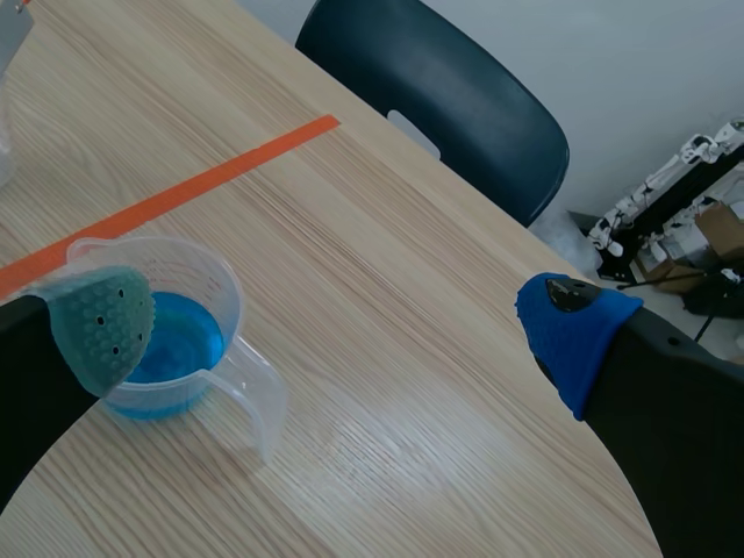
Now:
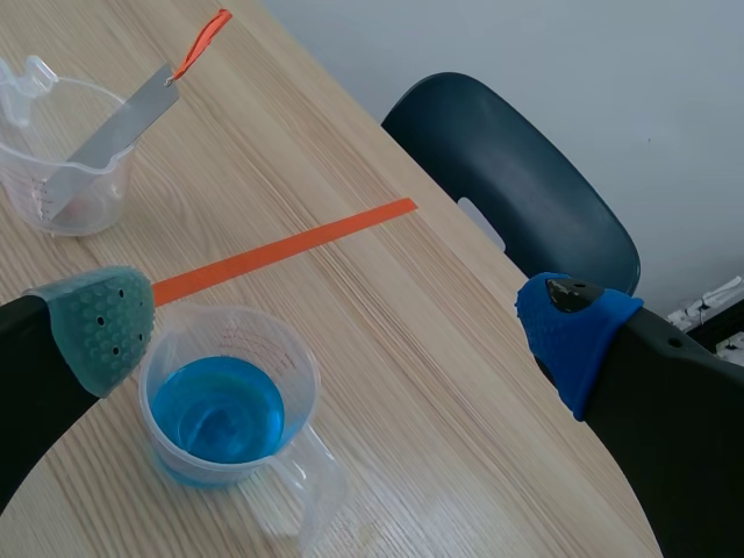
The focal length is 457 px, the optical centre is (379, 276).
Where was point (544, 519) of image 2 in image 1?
[497, 394]
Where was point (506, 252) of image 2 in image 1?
[442, 160]
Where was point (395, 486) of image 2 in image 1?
[349, 388]
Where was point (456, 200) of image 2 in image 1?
[385, 114]
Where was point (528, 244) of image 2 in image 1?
[461, 146]
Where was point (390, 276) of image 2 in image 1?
[319, 194]
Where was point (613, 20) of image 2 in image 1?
out of view
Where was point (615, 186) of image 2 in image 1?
[550, 82]
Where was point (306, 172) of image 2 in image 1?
[216, 102]
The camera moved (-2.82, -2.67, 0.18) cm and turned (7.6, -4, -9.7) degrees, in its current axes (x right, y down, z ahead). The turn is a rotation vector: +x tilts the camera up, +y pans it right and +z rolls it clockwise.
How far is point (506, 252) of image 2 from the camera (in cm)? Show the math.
Match in image 1: (442, 160)
Lens distortion: small
Without the rotation = (442, 160) rotated by (-7.6, 4, 9.7) degrees = (486, 236)
Parallax in x = 486 − 506 = -20 px
Pixels from centre = 486 − 379 = 107 px
Depth = (focal length × move right − pixels from centre × move ahead) / parallax = (457 × (-2.82) − 107 × 0.18) / (-20) = (-1288.74 − 19.26) / (-20) = -1308 / (-20) = 65.4 cm
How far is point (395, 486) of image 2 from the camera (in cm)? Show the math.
Match in image 1: (349, 388)
Lens distortion: small
Without the rotation = (349, 388) rotated by (-7.6, 4, 9.7) degrees = (356, 450)
Parallax in x = 356 − 395 = -39 px
Pixels from centre = 356 − 379 = -23 px
Depth = (focal length × move right − pixels from centre × move ahead) / parallax = (457 × (-2.82) − (-23) × 0.18) / (-39) = (-1288.74 − (-4.14)) / (-39) = -1284.6 / (-39) = 32.9 cm
